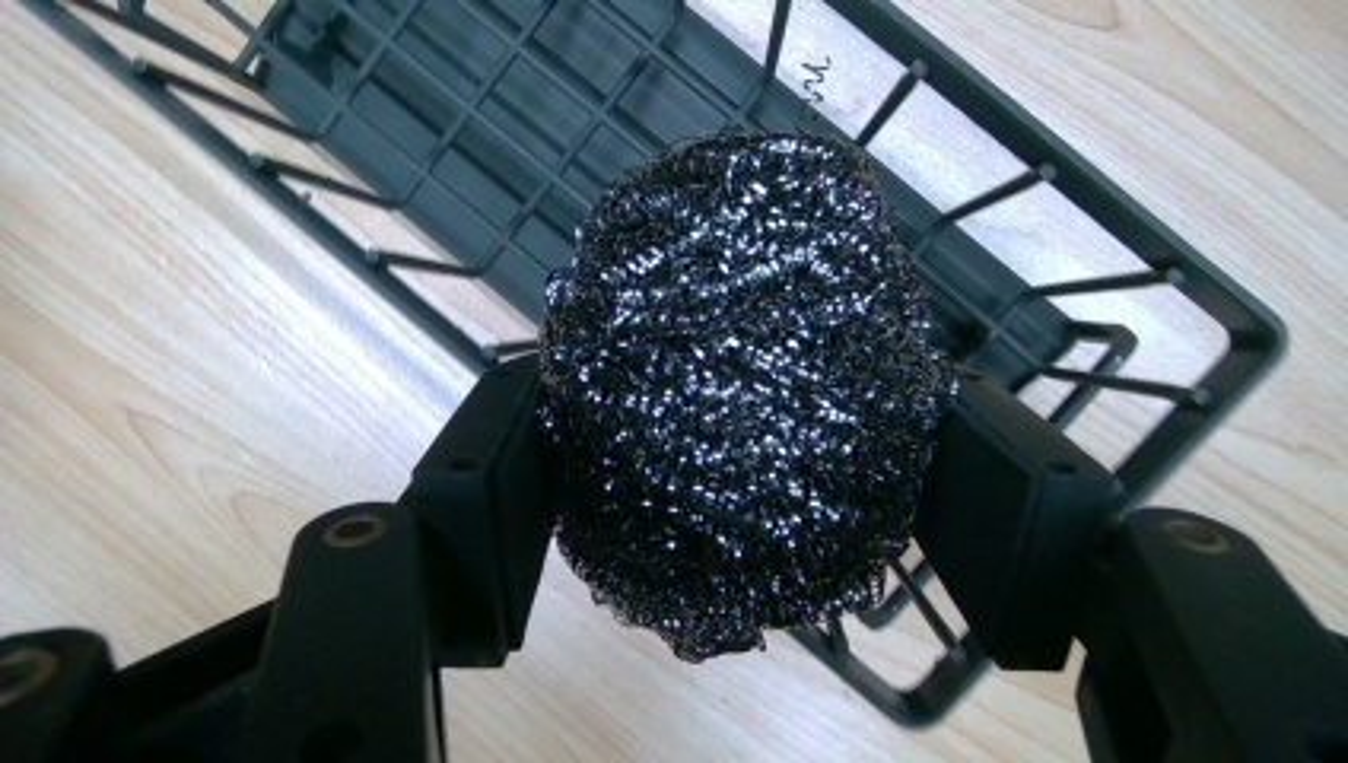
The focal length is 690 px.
For my lab report, what is the width of the steel wool scouring ball (inches)?
approx. 1.7 inches
How far off is the steel wool scouring ball from whoever took this picture (inches)?
approx. 2.8 inches
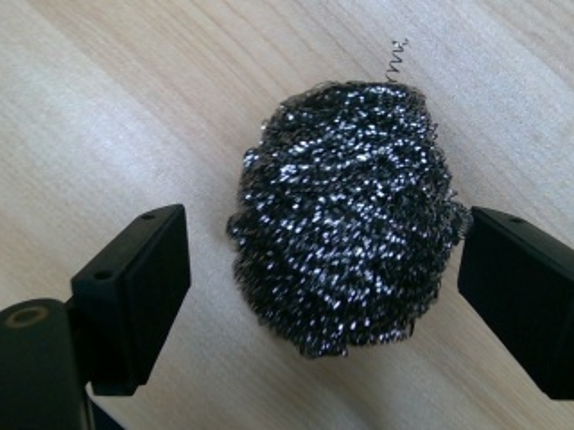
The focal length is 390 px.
How far off is the steel wool scouring ball from whoever took this picture (inches)?
approx. 3.2 inches
